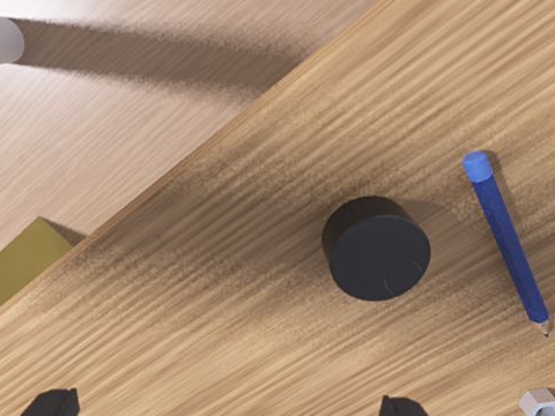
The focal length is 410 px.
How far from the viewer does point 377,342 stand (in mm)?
205

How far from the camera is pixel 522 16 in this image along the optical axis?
5.92 inches

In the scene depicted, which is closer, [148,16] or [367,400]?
[367,400]

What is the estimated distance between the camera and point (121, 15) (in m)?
0.81

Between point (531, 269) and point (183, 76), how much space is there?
79.8 cm

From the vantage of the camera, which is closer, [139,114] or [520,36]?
[520,36]

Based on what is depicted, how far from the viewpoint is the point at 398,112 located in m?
0.16

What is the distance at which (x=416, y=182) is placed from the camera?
172mm

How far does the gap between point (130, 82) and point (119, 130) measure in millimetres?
107

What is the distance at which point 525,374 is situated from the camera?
21.9 cm

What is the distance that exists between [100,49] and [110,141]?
19.4cm

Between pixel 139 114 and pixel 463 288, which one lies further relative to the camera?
pixel 139 114

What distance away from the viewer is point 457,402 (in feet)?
0.74

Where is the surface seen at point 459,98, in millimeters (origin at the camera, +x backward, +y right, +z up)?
(-160, 68, 41)

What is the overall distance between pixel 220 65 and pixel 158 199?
0.76 meters

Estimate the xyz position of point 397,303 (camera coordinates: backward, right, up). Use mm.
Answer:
(-196, 55, -44)

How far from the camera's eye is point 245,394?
213mm

